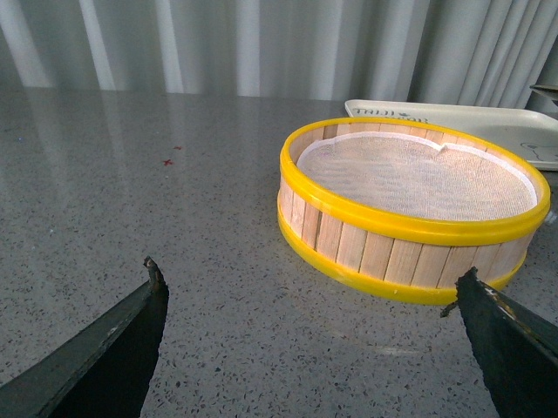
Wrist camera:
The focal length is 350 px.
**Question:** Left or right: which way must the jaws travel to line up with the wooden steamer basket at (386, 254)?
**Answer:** right

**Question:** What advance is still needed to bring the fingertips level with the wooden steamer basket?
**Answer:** 10.2 centimetres

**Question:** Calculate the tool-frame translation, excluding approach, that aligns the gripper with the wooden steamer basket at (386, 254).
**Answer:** 6.1 centimetres to the right, 6.5 centimetres down

